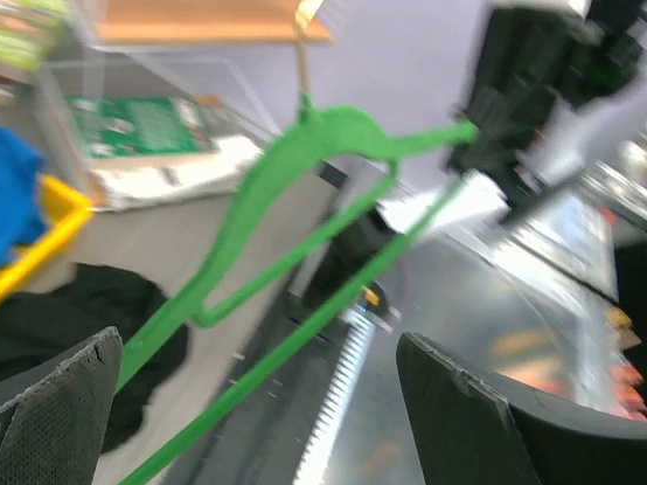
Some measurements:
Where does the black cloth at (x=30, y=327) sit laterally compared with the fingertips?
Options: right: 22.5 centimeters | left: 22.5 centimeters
left: 22.5 centimeters
